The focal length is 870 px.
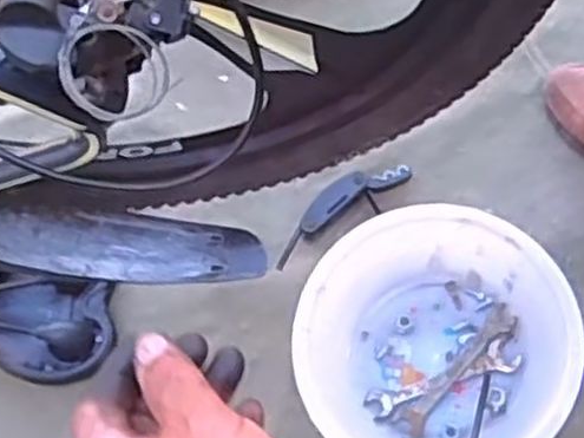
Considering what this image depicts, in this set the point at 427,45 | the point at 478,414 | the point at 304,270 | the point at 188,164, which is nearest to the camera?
the point at 427,45

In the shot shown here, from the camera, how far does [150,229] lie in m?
0.827

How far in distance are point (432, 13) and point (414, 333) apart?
1.316 ft

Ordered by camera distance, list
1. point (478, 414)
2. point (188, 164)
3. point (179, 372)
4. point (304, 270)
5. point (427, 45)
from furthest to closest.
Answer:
point (304, 270) > point (478, 414) > point (188, 164) > point (427, 45) > point (179, 372)

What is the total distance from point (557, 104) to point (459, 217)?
0.203 m

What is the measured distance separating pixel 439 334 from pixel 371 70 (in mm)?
356

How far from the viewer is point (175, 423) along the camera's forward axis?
1.097 feet

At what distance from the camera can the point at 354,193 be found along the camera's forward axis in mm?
881

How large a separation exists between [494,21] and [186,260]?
0.410 metres

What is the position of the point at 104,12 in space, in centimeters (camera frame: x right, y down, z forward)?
(-7.7, -8.5, 35.9)

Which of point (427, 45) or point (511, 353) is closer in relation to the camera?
point (427, 45)

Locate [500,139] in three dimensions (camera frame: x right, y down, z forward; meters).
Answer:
(0.233, -0.088, 0.957)

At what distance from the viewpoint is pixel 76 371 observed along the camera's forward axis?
2.846 feet

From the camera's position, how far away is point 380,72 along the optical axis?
58.0 centimetres

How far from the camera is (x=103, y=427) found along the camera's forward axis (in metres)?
0.355

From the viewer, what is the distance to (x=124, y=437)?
1.135 ft

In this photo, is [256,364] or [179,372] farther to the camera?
[256,364]

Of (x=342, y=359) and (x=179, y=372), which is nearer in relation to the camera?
(x=179, y=372)

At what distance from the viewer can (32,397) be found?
2.900ft

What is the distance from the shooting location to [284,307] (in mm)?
884

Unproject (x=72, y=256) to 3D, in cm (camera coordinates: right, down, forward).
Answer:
(-19.3, 3.3, 78.0)

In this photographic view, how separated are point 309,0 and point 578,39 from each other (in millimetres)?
315

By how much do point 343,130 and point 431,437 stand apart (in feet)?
1.092
